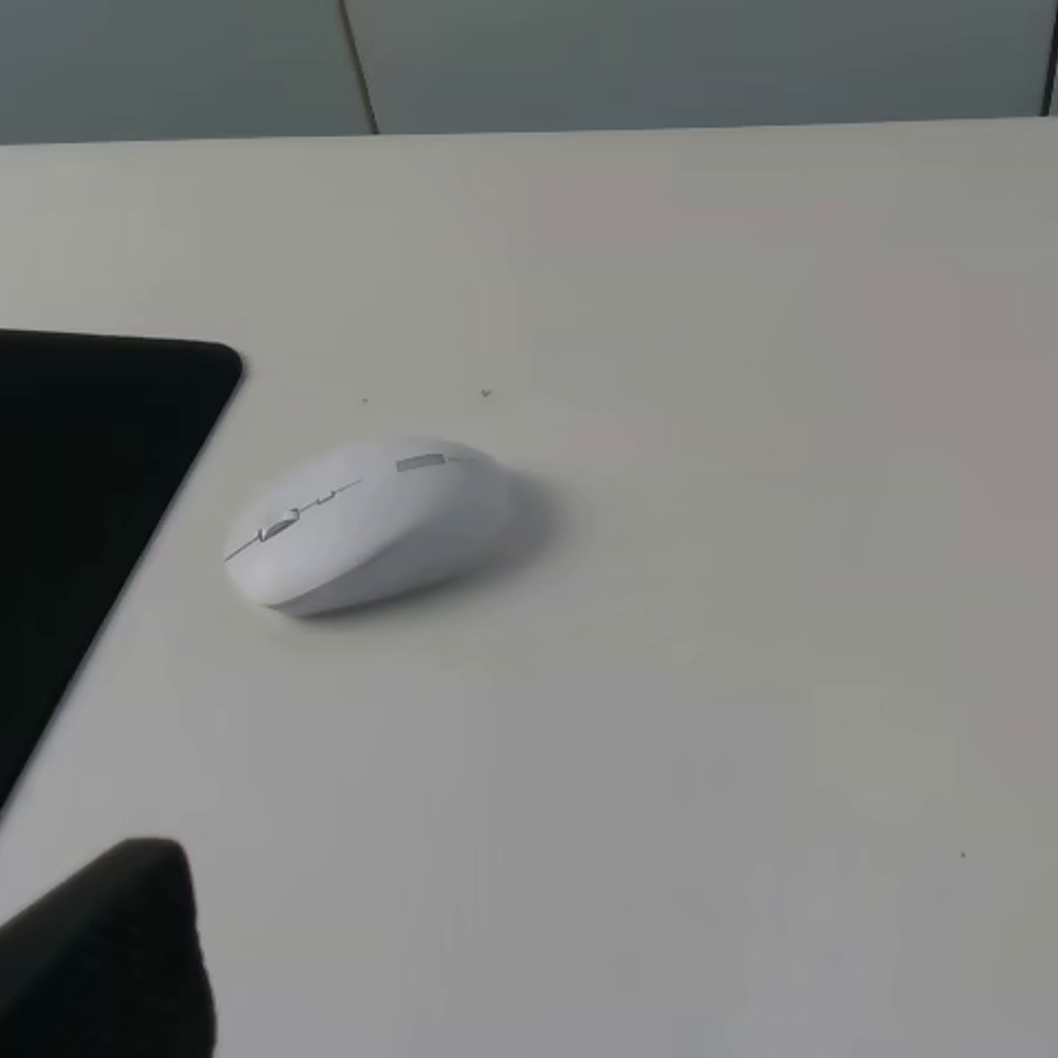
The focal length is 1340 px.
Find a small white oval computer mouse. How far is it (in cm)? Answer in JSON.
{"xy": [369, 527], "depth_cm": 46.6}
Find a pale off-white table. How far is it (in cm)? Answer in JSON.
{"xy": [893, 664], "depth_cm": 45.1}
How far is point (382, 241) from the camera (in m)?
0.65
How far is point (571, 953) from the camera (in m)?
0.38
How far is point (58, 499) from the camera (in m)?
0.52
